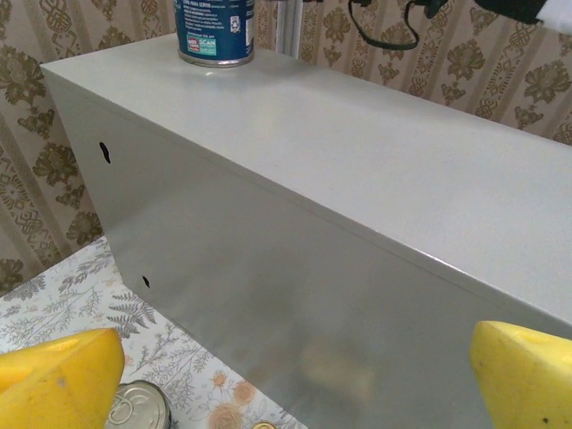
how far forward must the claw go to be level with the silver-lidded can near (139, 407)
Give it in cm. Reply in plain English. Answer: Counting only the direction the gripper points, the silver-lidded can near (139, 407) is ahead of the jaw tips by 15.4 centimetres.
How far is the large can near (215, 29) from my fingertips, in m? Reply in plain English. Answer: Measured from the fingertips, the large can near (215, 29) is 0.335 metres away.
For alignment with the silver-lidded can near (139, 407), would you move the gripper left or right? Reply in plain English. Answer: Compared with the jaws, the silver-lidded can near (139, 407) is off to the left.
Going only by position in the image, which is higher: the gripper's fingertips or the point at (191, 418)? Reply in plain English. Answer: The gripper's fingertips are higher in the image.
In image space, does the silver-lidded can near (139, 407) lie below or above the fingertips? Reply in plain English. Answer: The silver-lidded can near (139, 407) appears below the fingertips in the image.
